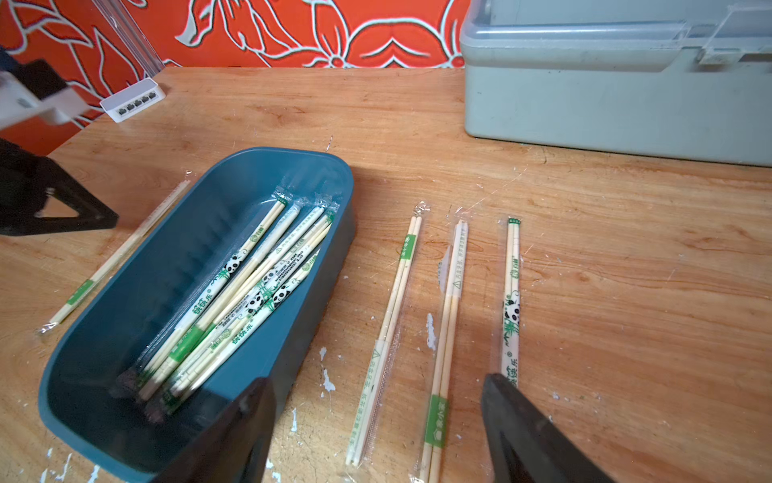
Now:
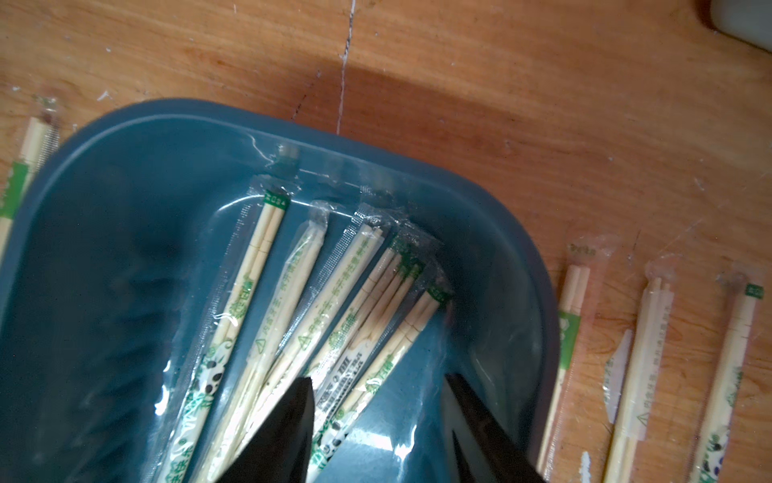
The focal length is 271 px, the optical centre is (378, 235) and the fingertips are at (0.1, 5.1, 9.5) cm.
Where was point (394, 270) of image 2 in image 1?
[325, 221]
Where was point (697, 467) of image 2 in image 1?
[503, 319]
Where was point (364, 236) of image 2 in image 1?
[315, 210]
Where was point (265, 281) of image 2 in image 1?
[270, 229]
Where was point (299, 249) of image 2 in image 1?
[287, 215]
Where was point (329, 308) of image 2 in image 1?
[293, 236]
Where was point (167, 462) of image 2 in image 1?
[197, 300]
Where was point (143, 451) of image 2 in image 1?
[187, 300]
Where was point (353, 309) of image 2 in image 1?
[304, 237]
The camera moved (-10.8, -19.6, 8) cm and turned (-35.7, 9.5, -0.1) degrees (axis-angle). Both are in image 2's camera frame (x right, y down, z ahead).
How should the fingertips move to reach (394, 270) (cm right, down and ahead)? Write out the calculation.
Same point in image 1: (325, 221)
Lens distortion: small
Without the rotation = (325, 221) rotated by (35.7, -9.5, 0.1) degrees = (252, 10)
Shift in y = 10 - 270 = -260 px
Pixels from centre = 10 - 235 = -225 px
Depth = (focal length * move down - pixels from centre * move ahead) / shift = (271 * (-19.6) - (-225) * 8) / (-260) = (-5311.6 - (-1800)) / (-260) = -3511.6 / (-260) = 13.5 cm
Right of the camera = (x - centre x) * depth / focal length = (394 - 378) * 13.5 / 271 = 0.8 cm
Down from the camera = (y - centre y) * depth / focal length = (270 - 235) * 13.5 / 271 = 1.7 cm
Offset = (right, down, depth) - fingertips = (0.8, 1.7, 13.5) - (0.1, 5.1, 9.5) = (0.7, -3.4, 4.0) cm
Would closing now pinch that exact spot? no
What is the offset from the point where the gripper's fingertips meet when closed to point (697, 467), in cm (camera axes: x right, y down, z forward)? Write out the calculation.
Same point in image 1: (503, 319)
Lens distortion: small
Without the rotation = (503, 319) rotated by (35.7, -9.5, 0.1) degrees = (452, 144)
Shift in y = 144 - 467 = -323 px
Pixels from centre = 144 - 235 = -91 px
Depth = (focal length * move down - pixels from centre * move ahead) / shift = (271 * (-19.6) - (-91) * 8) / (-323) = (-5311.6 - (-728)) / (-323) = -4583.6 / (-323) = 14.2 cm
Right of the camera ~ 16.7 cm
Down from the camera ~ 11.3 cm
Offset = (right, down, depth) - fingertips = (16.7, 11.3, 14.2) - (0.1, 5.1, 9.5) = (16.6, 6.2, 4.7) cm
Would closing now pinch that exact spot? no
